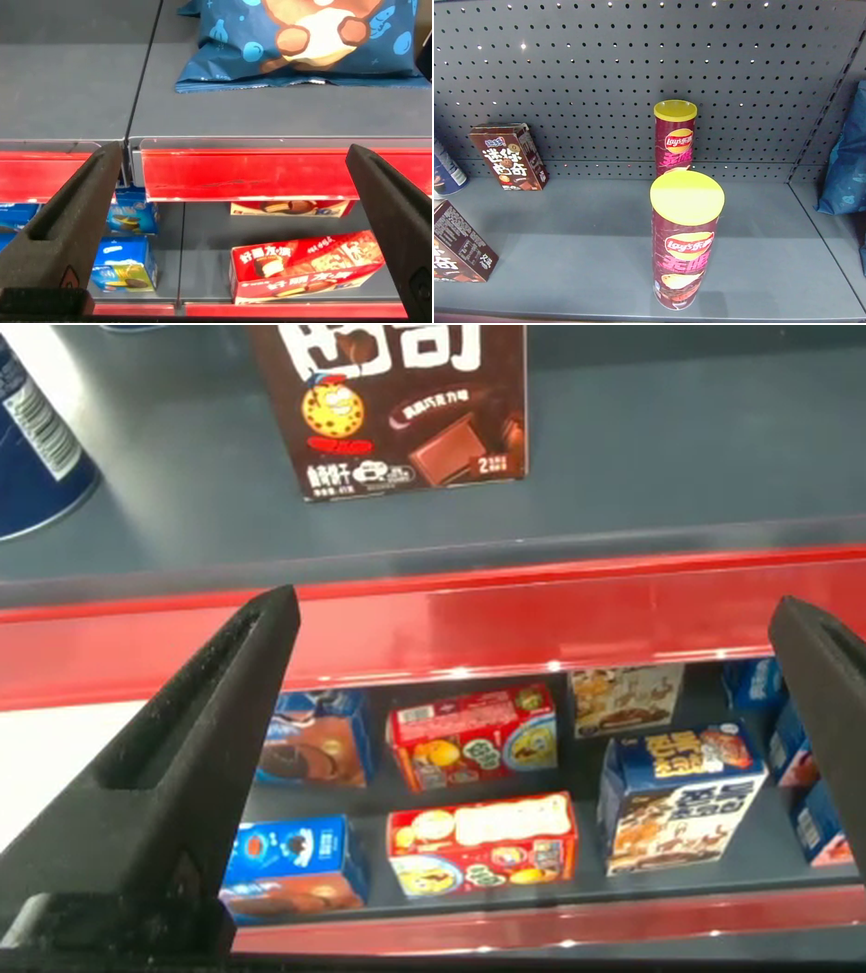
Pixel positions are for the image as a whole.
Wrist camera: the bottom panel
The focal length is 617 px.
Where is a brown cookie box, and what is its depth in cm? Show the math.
Location: (386, 400)
Edge pixels: (272, 404), (527, 401)
Size in the image = sqrt((527 - 272)**2 + (404 - 401)**2) = 255 px
True size ~ 9.2 cm
Distance = focal length * true size / size in the image = 617 * 9.2 / 255 = 22.3 cm
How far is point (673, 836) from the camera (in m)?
0.51
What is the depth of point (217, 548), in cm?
24.1
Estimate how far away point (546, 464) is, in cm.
26.3
